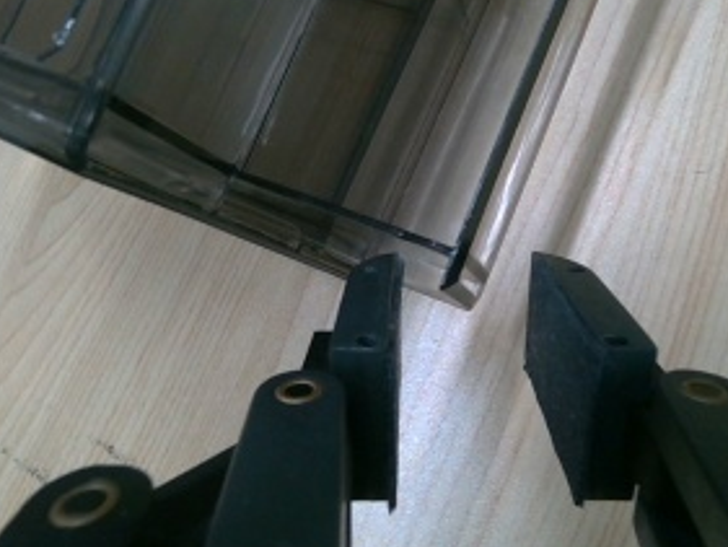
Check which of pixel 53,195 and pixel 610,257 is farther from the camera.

pixel 53,195

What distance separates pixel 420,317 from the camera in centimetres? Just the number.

15.8

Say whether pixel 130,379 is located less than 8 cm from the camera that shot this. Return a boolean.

false

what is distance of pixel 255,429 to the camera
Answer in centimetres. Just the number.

6.5

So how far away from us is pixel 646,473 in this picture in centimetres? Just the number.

7.1

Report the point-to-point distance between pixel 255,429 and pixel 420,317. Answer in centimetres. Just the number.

9.8

